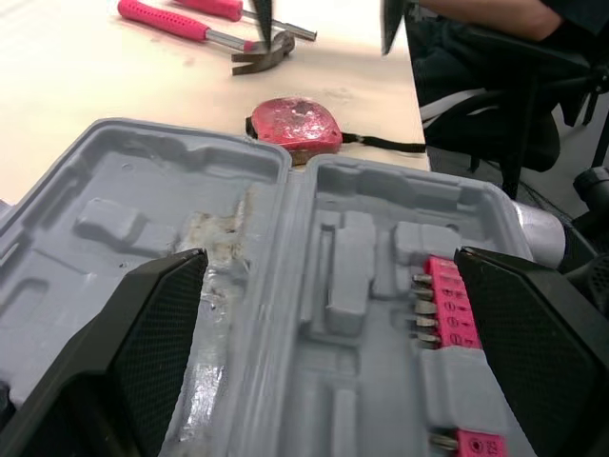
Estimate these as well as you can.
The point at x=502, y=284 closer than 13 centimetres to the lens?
yes
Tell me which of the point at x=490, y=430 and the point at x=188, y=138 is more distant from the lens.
Between the point at x=188, y=138 and the point at x=490, y=430, the one that lies farther from the camera is the point at x=188, y=138.
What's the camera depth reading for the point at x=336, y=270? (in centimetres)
The point at x=336, y=270 appears at a camera distance of 16.8 centimetres.
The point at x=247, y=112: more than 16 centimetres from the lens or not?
yes
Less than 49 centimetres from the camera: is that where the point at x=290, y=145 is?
yes
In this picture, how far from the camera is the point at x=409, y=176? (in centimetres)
The camera is separated from the point at x=409, y=176 by 21.2 centimetres.
